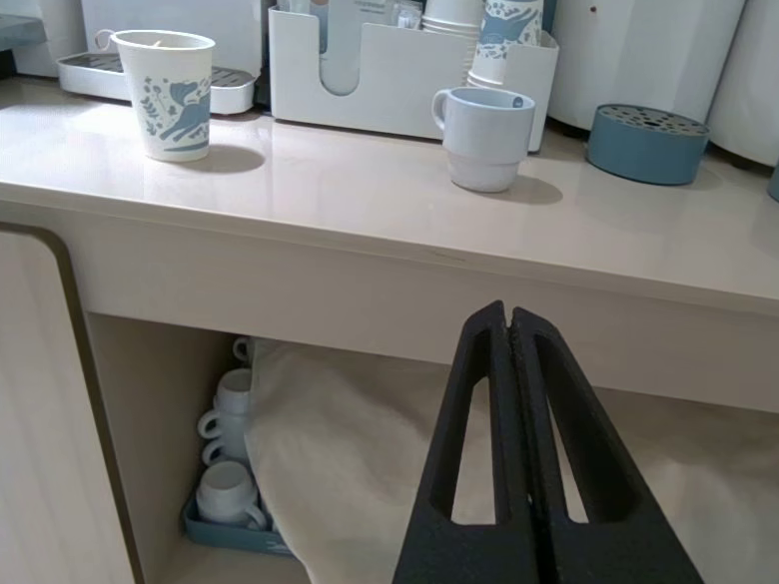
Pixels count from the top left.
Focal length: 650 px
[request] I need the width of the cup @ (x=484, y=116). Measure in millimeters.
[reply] ~73mm
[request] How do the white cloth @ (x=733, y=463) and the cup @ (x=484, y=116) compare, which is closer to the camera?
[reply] The cup
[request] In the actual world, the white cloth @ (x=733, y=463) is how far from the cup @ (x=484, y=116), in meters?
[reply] ~0.490m
